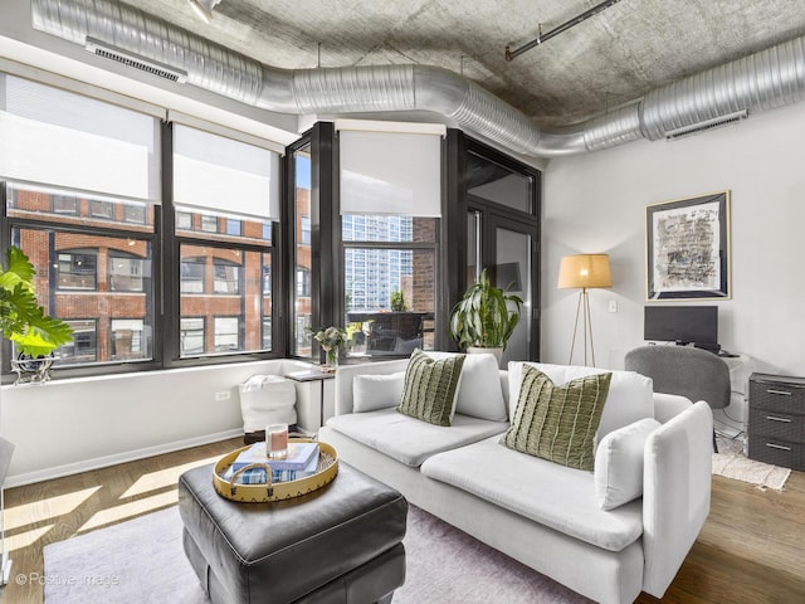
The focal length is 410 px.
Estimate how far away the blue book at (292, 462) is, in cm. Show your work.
Opposite edges: (237, 456), (317, 456)
Physical size ~ 34.0 cm
Apparent size = 317 - 237 = 80 px
Depth = focal length * physical size / apparent size = 410 * 34.0 / 80 = 174.2 cm
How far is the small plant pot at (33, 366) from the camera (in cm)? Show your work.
Opposite edges: (11, 361), (54, 361)
Physical size ~ 29.9 cm
Apparent size = 54 - 11 = 43 px
Depth = focal length * physical size / apparent size = 410 * 29.9 / 43 = 285.1 cm
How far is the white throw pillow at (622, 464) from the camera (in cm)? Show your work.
Opposite edges: (633, 422), (609, 510)
Physical size ~ 34.0 cm
Apparent size = sqrt((633 - 609)**2 + (510 - 422)**2) = 91 px
Depth = focal length * physical size / apparent size = 410 * 34.0 / 91 = 153.2 cm
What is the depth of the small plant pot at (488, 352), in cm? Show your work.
Opposite edges: (467, 348), (501, 363)
Physical size ~ 34.0 cm
Apparent size = sqrt((501 - 467)**2 + (363 - 348)**2) = 37 px
Depth = focal length * physical size / apparent size = 410 * 34.0 / 37 = 376.8 cm
